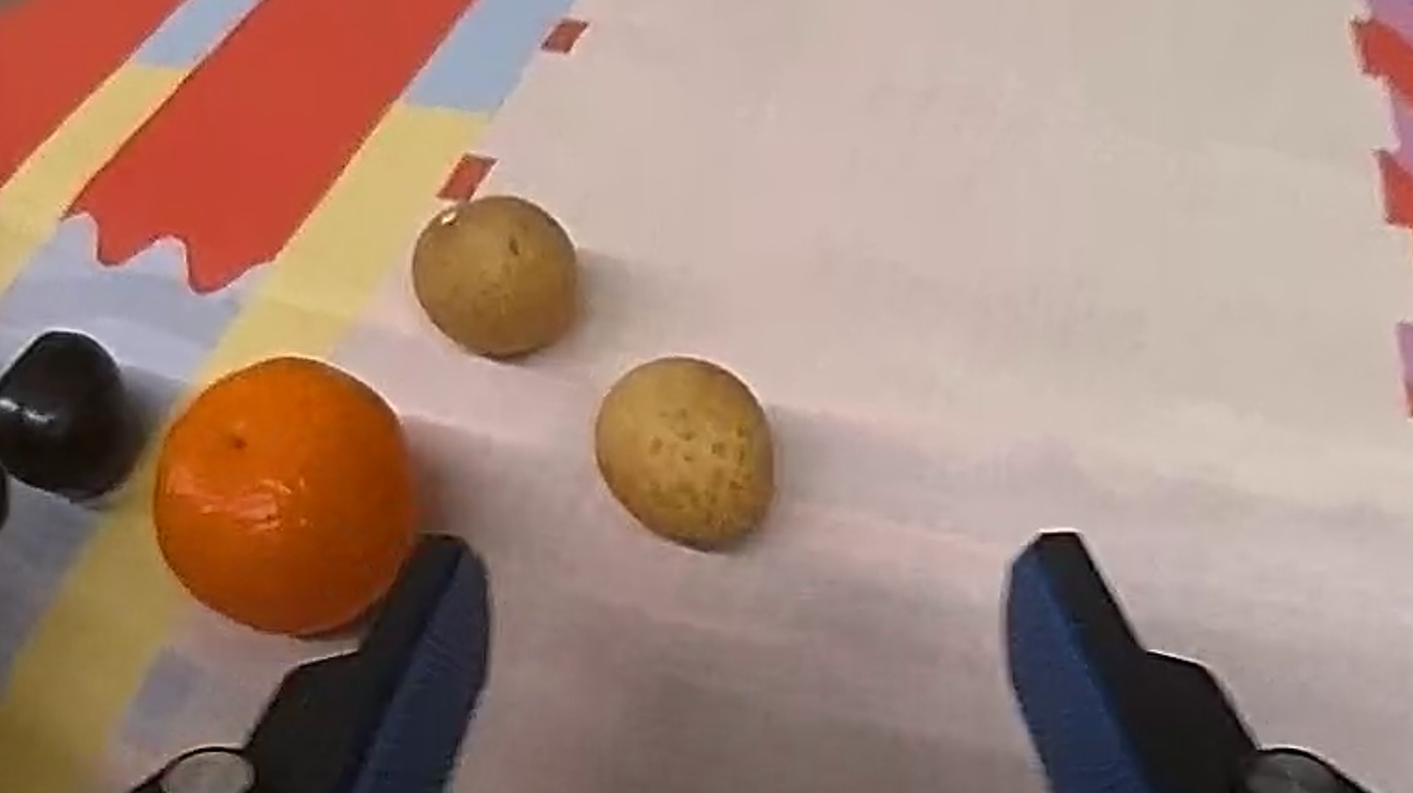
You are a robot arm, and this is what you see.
How far is the orange at (280, 492) from where the picture was taken, in millimeters? Format: JSON

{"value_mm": 137}

what depth is the small tan fruit at (684, 442) at
(in millimeters) Format: JSON

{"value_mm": 156}

How wide does the hand have to open to take the small tan fruit at (684, 442), in millimeters? Format: JSON

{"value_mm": 25}

Can you estimate how far the orange at (280, 492) is from the small tan fruit at (684, 442), in millimeters? Format: JSON

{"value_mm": 55}

